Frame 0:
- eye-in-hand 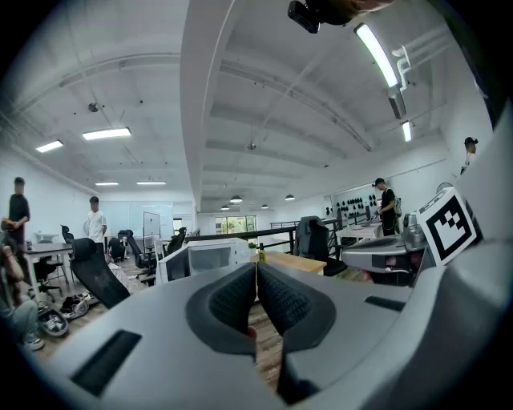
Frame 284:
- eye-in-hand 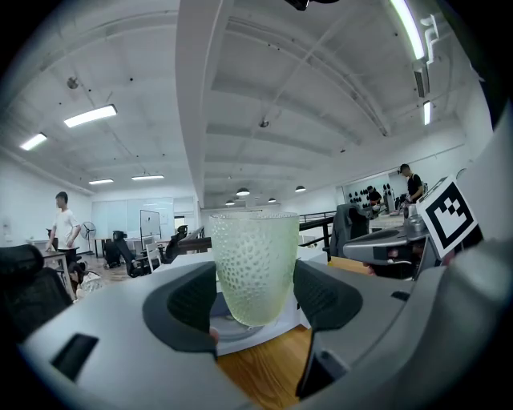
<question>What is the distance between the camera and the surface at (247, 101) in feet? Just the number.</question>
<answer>8.0</answer>
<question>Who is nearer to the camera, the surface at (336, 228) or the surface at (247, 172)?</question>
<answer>surface at (336, 228)</answer>
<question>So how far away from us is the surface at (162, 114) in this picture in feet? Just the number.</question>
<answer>7.0</answer>
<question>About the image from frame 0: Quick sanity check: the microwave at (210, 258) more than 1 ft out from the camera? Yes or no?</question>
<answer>yes</answer>
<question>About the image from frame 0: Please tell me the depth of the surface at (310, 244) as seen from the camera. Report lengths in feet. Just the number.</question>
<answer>6.0</answer>
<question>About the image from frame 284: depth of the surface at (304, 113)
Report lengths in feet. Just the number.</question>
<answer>8.7</answer>
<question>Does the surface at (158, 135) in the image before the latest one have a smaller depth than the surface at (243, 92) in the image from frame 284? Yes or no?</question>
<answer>no</answer>
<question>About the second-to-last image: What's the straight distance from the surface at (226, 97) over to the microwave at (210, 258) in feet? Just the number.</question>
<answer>10.1</answer>
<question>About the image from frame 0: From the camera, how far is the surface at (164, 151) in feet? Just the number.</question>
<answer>11.8</answer>
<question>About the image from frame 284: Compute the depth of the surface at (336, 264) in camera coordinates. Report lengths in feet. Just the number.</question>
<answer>2.4</answer>
